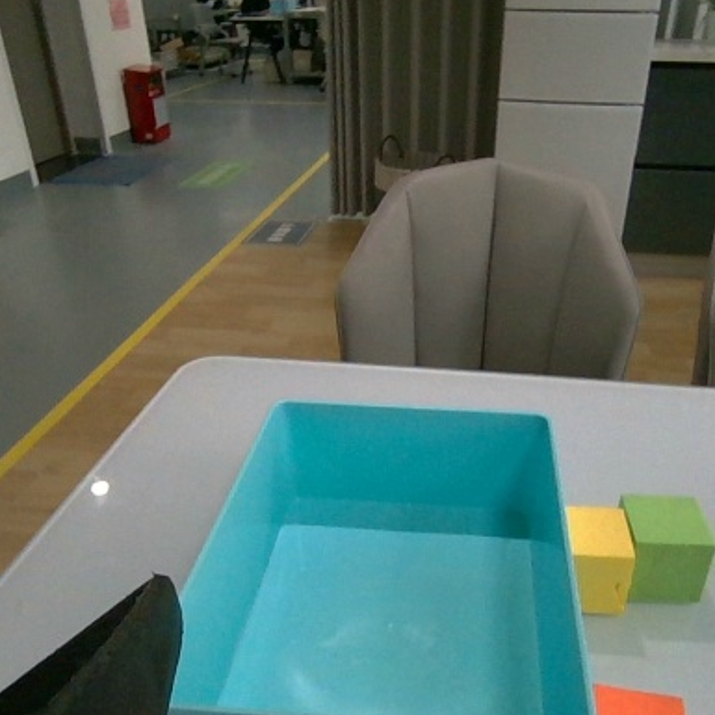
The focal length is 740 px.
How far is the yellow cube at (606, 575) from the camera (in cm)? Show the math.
Actual span: about 8.2 cm
Edge pixels: (597, 507), (612, 614)
Span in the image = sqrt((612 - 597)^2 + (614 - 507)^2) = 108 px
Depth = focal length * actual span / span in the image = 740 * 8.2 / 108 = 56.2 cm
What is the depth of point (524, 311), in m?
1.045
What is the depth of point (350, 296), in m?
1.019
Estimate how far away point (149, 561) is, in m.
0.625
